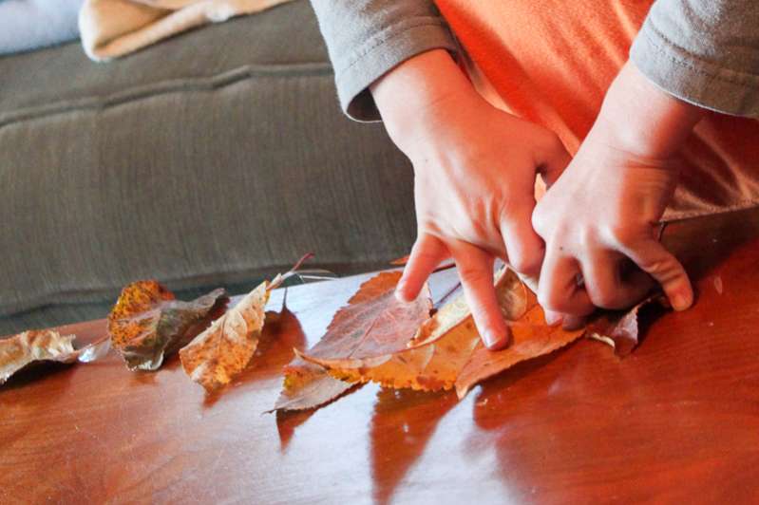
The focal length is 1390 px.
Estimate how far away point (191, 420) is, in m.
0.623
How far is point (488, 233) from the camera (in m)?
0.625
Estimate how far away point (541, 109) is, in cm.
69.7
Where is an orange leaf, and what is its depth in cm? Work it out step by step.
Location: (433, 346)
Opposite edges: (346, 380), (526, 298)
Span in the image = √((526 − 346)² + (380 − 298)²) = 198 px
Physical span ≈ 8.5 cm
Distance = focal length × physical span ÷ span in the image = 1390 × 8.5 ÷ 198 = 59.7 cm
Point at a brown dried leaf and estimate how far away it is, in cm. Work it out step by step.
Location: (371, 325)
Opposite edges: (313, 362), (426, 287)
Span in the image = √((426 − 313)² + (362 − 287)²) = 136 px
Physical span ≈ 6.2 cm
Distance = focal length × physical span ÷ span in the image = 1390 × 6.2 ÷ 136 = 63.4 cm
